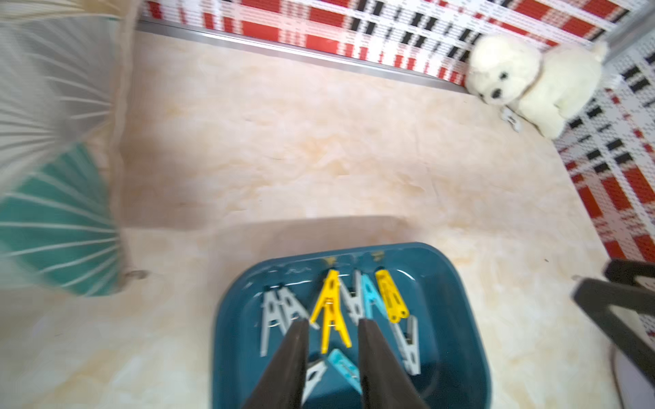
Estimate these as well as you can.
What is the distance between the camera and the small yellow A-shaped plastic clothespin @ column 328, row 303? 250 millimetres.
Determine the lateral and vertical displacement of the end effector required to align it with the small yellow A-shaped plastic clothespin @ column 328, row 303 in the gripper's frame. 3 millimetres to the left, 116 millimetres down.
